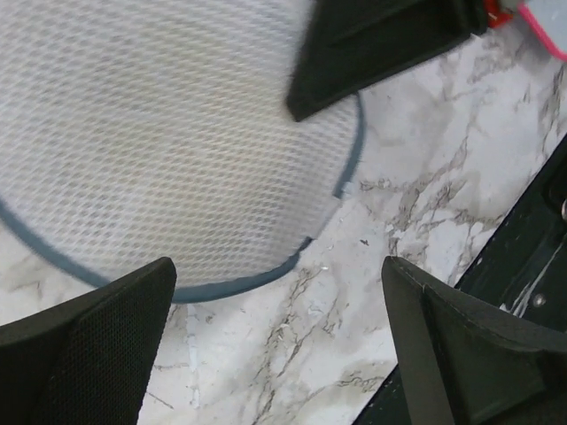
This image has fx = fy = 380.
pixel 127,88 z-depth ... 15.8 centimeters.
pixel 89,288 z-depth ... 26.7 centimeters.
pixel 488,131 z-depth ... 35.7 centimeters.
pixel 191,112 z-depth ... 16.9 centimeters.
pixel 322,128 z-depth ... 18.5 centimeters.
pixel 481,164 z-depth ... 35.3 centimeters.
